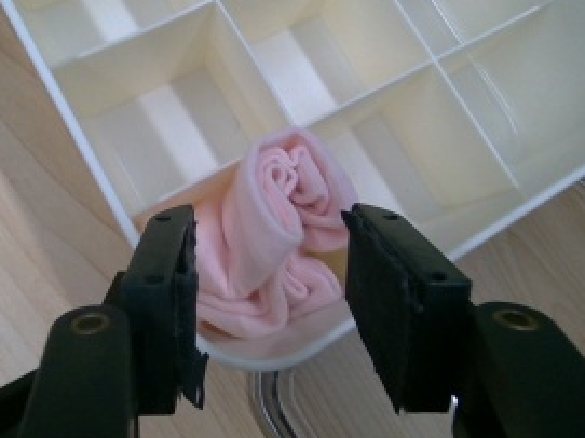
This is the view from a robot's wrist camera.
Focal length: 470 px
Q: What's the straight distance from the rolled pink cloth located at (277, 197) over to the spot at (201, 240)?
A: 3.6 cm.
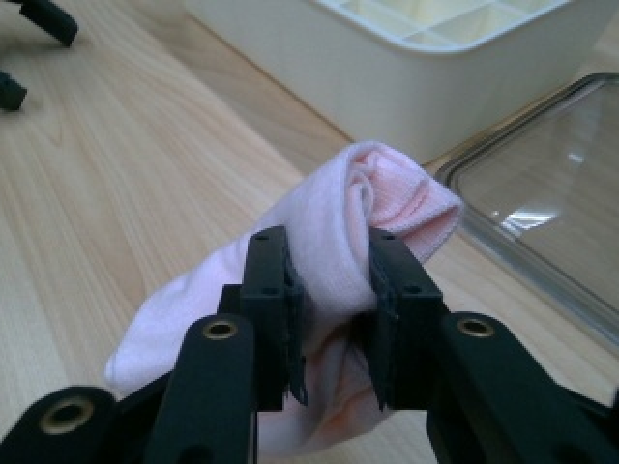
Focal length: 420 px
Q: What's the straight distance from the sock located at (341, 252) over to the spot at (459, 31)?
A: 25.7 cm.
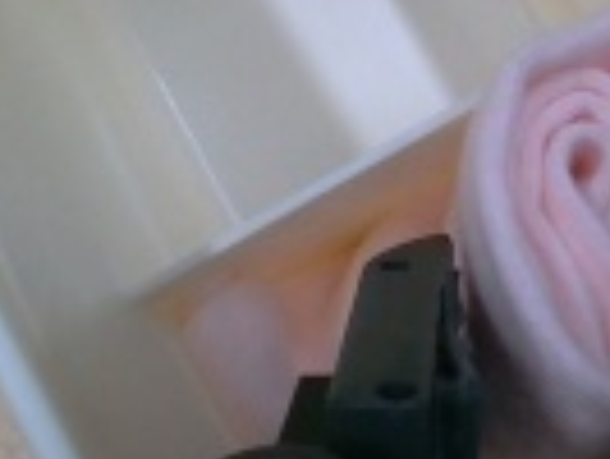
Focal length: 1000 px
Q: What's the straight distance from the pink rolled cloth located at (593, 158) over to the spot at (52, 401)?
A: 5.5 cm.
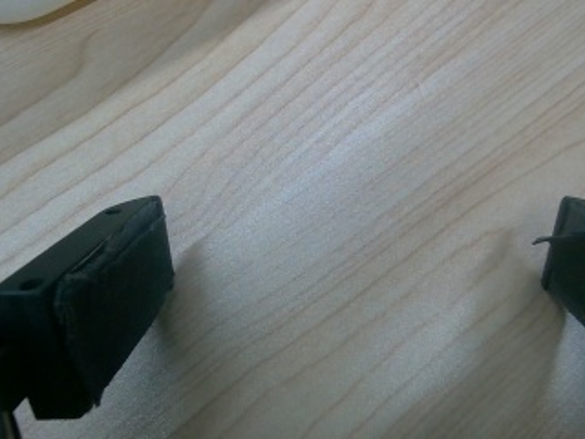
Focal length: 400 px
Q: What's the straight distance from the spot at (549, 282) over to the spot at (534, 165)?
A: 3.4 cm.
